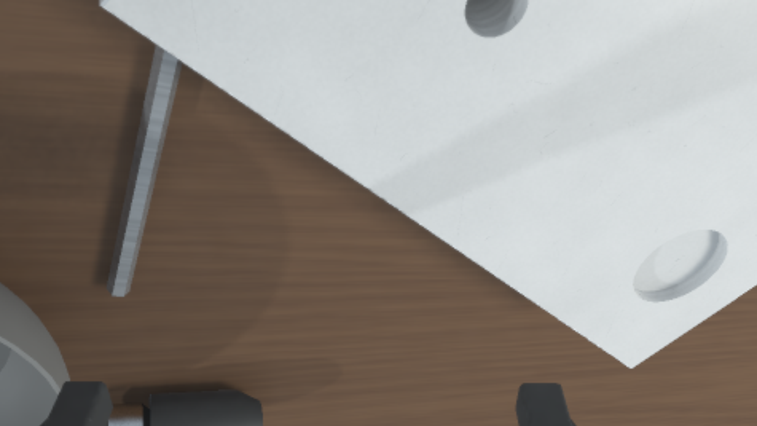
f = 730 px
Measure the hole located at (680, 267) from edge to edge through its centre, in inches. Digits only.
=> 1.0
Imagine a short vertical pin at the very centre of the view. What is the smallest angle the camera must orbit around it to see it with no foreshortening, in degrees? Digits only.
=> 47
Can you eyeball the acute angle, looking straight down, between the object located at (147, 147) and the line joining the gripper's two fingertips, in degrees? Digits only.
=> 69
